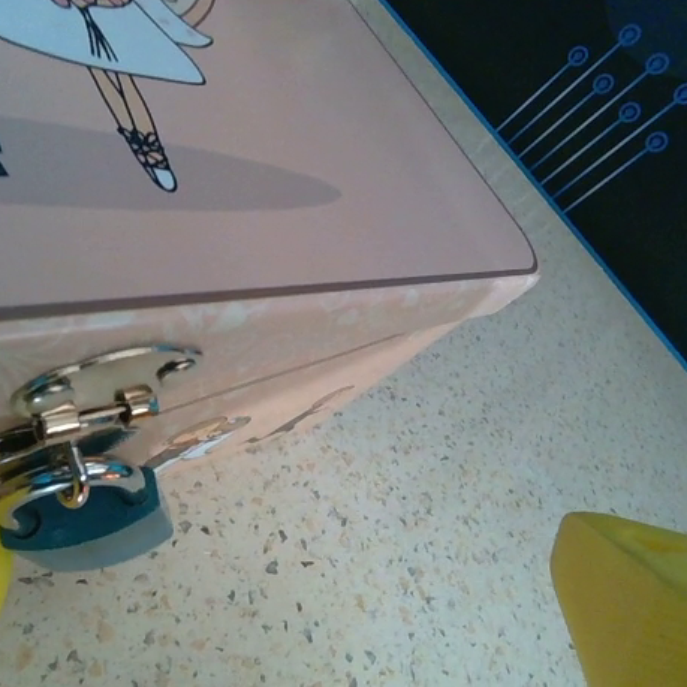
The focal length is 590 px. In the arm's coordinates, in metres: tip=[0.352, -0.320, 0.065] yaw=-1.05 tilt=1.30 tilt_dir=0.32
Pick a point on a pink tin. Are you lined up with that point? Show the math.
Pink tin: at (241, 223)
Spot straight below the gripper: (137, 624)
Error right in the picture ≈ -0.028 m (measured in the arm's xy plane; from this camera angle, the point appears right of the landing spot)
Error up in the picture ≈ 0.028 m
Picture right, in the arm's axes = (cos(yaw), sin(yaw)) = (cos(-1.05), sin(-1.05)) = (0.498, -0.867)
Picture up, in the arm's axes = (-sin(yaw), cos(yaw)) = (0.867, 0.498)
Move = error right × picture right + error up × picture up = -0.028 × (0.498, -0.867) + 0.028 × (0.867, 0.498) = (0.010, 0.038) m
Goal = tip + move = (0.352, -0.320) + (0.010, 0.038) = (0.362, -0.282) m
Length of the move = √(0.010² + 0.038²) = 0.039 m
Lined up (within 0.02 m)? 0.039 ≥ 0.02, so no
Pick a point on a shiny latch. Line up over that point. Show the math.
Shiny latch: at (93, 395)
Spot straight below the gripper: (137, 624)
Error right in the picture ≈ -0.038 m
Error up in the picture ≈ 0.004 m
Picture right, in the arm's axes = (cos(yaw), sin(yaw)) = (cos(-1.05), sin(-1.05)) = (0.498, -0.867)
Picture up, in the arm's axes = (-sin(yaw), cos(yaw)) = (0.867, 0.498)
Move = error right × picture right + error up × picture up = -0.038 × (0.498, -0.867) + 0.004 × (0.867, 0.498) = (-0.015, 0.035) m
Goal = tip + move = (0.352, -0.320) + (-0.015, 0.035) = (0.337, -0.285) m
Length of the move = √((-0.015)² + 0.035²) = 0.038 m
Lined up to begin with (within 0.02 m)? 0.038 ≥ 0.02, so no
